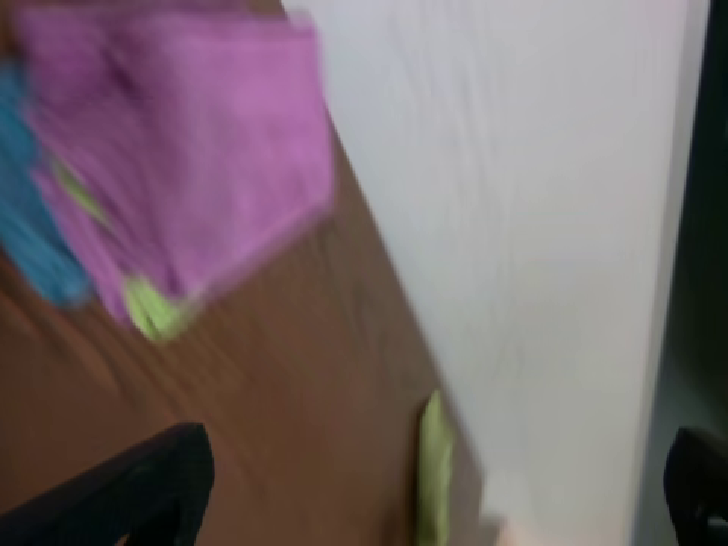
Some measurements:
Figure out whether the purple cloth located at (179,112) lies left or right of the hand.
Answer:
left
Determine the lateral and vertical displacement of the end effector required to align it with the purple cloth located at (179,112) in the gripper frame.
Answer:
left by 108 millimetres / up by 42 millimetres
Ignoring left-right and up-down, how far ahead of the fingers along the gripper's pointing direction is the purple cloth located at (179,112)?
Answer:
about 147 millimetres
